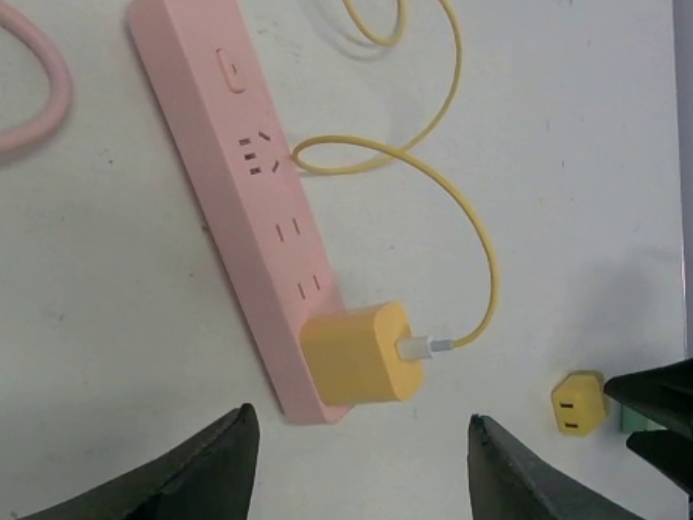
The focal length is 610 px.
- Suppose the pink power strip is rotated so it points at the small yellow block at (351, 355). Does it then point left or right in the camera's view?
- right
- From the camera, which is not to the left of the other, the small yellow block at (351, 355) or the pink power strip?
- the small yellow block
